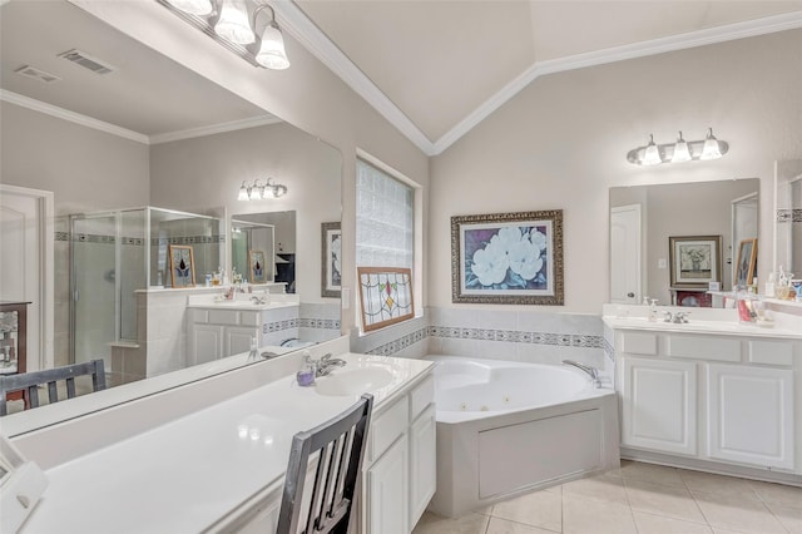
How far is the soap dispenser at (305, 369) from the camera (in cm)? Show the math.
Edge pixels: (305, 351), (305, 387)
True span: about 15.3 cm
Span in the image = 387 - 351 = 36 px
Focal length: about 390 px
Depth = focal length * true span / span in the image = 390 * 15.3 / 36 = 165.8 cm
